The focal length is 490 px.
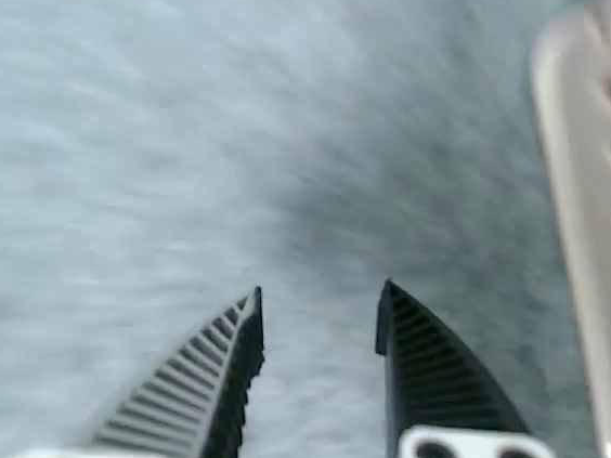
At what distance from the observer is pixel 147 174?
0.165m

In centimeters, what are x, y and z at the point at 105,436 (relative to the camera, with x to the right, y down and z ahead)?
(-3.3, 3.4, 8.1)

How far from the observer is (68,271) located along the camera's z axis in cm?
17.1

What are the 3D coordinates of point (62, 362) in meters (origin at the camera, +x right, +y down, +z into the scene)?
(-0.085, 0.047, 0.172)

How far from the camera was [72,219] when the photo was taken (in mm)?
170

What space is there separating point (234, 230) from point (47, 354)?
0.266ft

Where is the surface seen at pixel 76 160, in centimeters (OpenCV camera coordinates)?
(-7.9, -2.4, 16.9)

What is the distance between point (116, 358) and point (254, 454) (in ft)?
0.192

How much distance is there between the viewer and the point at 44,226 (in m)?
0.171

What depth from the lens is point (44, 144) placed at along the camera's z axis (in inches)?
6.71

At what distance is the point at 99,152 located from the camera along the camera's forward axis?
16.7 centimetres

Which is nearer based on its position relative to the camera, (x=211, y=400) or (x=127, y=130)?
(x=211, y=400)

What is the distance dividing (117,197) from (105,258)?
0.021 metres

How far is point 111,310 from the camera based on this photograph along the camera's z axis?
0.169m

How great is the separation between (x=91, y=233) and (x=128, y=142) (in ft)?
0.111

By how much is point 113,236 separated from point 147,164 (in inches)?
1.09

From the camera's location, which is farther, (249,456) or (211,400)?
(249,456)

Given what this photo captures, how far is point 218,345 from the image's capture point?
0.334 feet

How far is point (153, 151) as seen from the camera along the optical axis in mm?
165

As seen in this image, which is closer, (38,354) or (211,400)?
(211,400)
